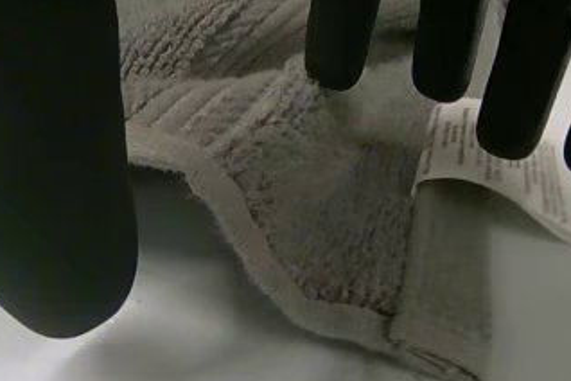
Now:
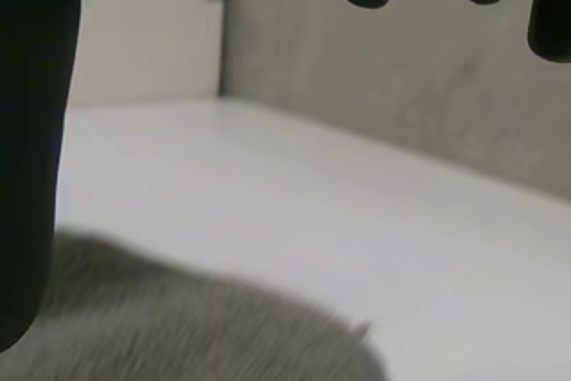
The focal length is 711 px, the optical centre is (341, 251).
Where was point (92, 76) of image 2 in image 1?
out of view
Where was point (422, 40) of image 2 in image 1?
out of view
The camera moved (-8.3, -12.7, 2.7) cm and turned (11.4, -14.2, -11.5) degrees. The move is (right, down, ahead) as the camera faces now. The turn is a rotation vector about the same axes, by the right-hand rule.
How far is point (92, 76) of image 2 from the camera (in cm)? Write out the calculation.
Match in image 1: out of view, so can't triangulate
Depth ~ 78.7 cm
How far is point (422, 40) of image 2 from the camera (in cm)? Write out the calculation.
Match in image 1: out of view, so can't triangulate
Depth ~ 74.2 cm
